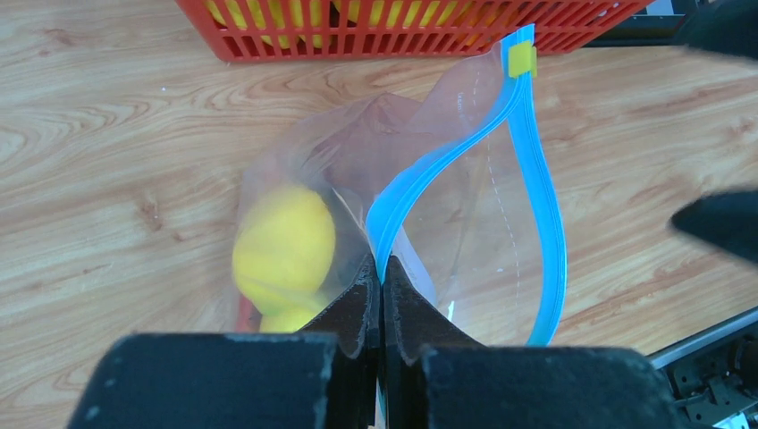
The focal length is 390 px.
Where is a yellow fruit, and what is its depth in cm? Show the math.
Position in the image: (282, 252)
Edges: (240, 290), (327, 207)
Size in the image = √((327 - 240)² + (290 - 207)²) = 120 px
Actual size ≈ 8.2 cm
Distance = focal length · actual size / size in the image = 390 · 8.2 / 120 = 26.6 cm
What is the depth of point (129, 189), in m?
0.34
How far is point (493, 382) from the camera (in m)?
0.03
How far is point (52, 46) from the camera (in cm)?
34.2
